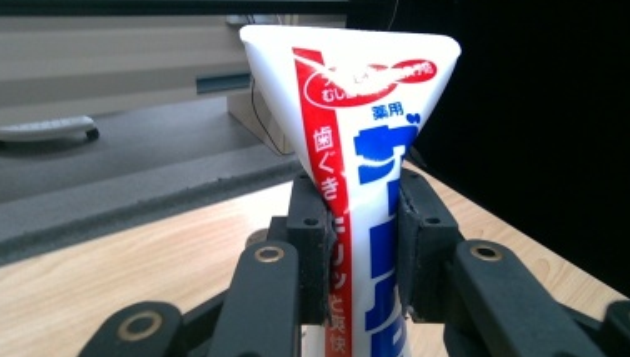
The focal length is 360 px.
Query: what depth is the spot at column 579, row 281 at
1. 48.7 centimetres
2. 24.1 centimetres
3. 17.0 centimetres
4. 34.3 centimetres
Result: 4
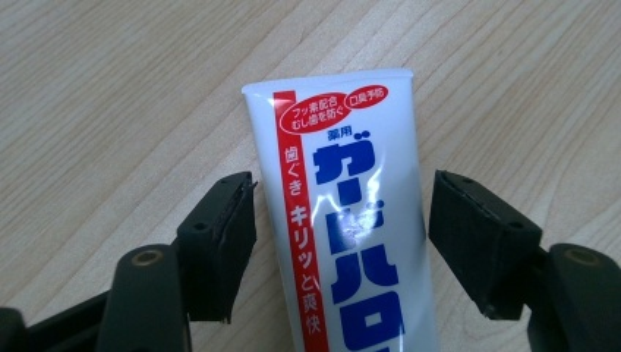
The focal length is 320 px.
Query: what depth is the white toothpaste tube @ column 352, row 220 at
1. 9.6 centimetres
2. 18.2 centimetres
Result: 1
